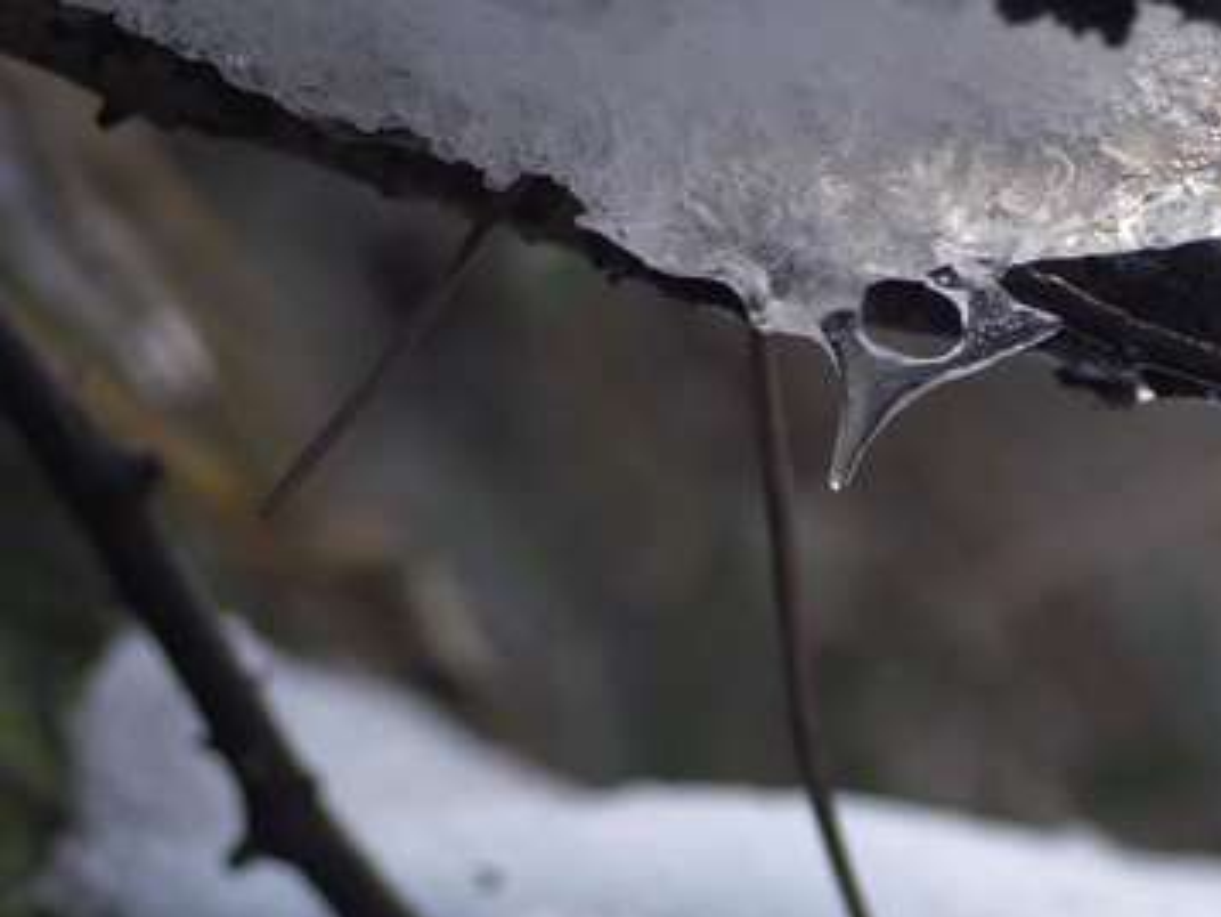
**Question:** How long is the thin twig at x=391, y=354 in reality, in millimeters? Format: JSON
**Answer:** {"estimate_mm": 47}

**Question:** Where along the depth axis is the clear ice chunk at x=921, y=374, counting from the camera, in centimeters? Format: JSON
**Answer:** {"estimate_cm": 27.9}

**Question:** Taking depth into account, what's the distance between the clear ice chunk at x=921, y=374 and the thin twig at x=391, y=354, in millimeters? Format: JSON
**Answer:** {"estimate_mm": 62}

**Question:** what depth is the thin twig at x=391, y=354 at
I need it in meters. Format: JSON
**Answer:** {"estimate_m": 0.298}

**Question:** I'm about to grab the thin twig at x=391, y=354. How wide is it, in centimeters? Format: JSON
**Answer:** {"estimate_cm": 0.2}

